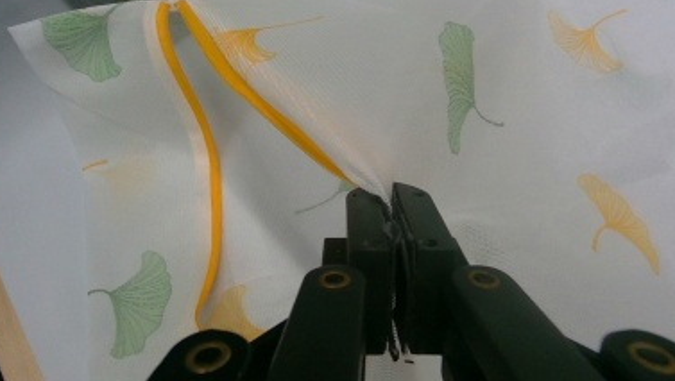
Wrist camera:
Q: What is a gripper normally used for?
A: Grasping and holding objects
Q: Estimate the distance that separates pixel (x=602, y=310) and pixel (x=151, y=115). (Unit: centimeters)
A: 27.9 cm
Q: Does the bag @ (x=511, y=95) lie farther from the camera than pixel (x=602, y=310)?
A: yes
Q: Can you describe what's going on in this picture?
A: A black robotic gripper is closed at the center, pinching the edge of a pale, thin fabric item with a yellow-trimmed opening. The fabric is printed with green and yellow ginkgo leaves. It lies on a light surface, with a strip of tan showing at the lower left.
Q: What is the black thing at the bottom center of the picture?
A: It is a robotic gripper with its jaws closed together.
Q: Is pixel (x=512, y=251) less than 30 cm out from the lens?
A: yes
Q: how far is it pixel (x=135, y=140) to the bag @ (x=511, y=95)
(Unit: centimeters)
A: About 24.5 cm.
